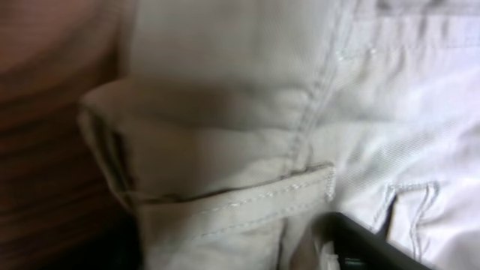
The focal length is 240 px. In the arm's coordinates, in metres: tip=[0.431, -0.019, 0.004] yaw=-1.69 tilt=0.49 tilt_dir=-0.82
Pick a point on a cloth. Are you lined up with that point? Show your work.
Cloth: at (354, 75)
Where the gripper would land: (228, 208)
Offset right in the image ≈ 0.060 m
Offset up in the image ≈ 0.062 m
Image right, in the arm's axes = (cos(yaw), sin(yaw)) = (cos(-1.69), sin(-1.69)) = (-0.119, -0.993)
Image up, in the arm's axes = (-sin(yaw), cos(yaw)) = (0.993, -0.119)
Move = offset right * image right + offset up * image up = 0.060 * (-0.119, -0.993) + 0.062 * (0.993, -0.119) = (0.054, -0.067) m
Goal = tip + move = (0.431, -0.019) + (0.054, -0.067) = (0.485, -0.086) m
Distance to move = sqrt(0.054^2 + (-0.067)^2) = 0.086 m
Lined up (within 0.02 m)? 0.086 >= 0.02, so no
